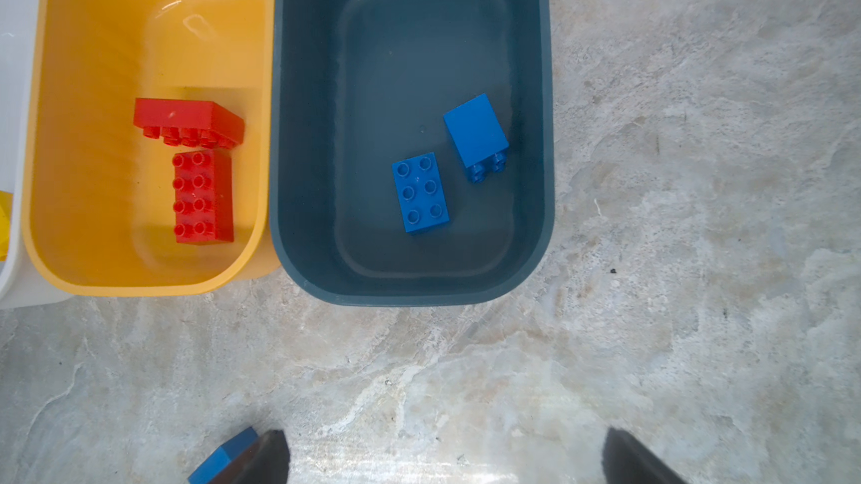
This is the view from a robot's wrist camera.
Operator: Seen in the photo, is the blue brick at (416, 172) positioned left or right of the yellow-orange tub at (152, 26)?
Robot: right
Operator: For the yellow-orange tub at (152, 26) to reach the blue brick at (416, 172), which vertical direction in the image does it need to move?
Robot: down
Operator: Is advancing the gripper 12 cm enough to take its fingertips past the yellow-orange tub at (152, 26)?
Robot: No.
